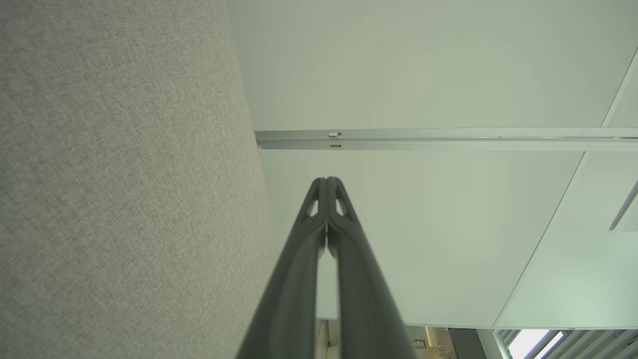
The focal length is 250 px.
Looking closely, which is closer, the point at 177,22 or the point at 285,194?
the point at 177,22

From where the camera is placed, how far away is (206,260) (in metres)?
0.25

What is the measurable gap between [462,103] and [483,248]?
0.50 m

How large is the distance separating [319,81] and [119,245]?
0.53m

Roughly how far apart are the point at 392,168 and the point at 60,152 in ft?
2.23

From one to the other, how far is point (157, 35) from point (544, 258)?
113.8 cm

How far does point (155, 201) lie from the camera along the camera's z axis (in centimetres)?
18.5

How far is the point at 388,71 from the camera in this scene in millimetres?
572

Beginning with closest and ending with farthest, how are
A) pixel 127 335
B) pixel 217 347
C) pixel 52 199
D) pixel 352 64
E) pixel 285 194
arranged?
pixel 52 199 → pixel 127 335 → pixel 217 347 → pixel 352 64 → pixel 285 194

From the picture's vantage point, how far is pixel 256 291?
39.1 centimetres

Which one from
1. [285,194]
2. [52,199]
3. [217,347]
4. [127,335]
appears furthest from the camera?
[285,194]

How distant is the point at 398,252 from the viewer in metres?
0.84

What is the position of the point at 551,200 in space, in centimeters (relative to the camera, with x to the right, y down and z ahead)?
(67.9, 8.0, 69.6)

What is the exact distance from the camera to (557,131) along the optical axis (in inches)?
24.38

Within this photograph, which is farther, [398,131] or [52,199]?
[398,131]

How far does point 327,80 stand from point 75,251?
0.56m

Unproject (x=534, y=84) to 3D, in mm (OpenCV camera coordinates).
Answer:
(516, -216, 570)

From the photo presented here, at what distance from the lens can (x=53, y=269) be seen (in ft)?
0.39

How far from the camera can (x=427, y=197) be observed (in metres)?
0.73

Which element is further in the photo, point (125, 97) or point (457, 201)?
point (457, 201)

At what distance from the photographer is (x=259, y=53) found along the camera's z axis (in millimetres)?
575

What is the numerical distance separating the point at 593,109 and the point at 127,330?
96.5cm

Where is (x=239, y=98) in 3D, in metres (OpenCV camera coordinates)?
(-0.109, -0.102, 0.334)
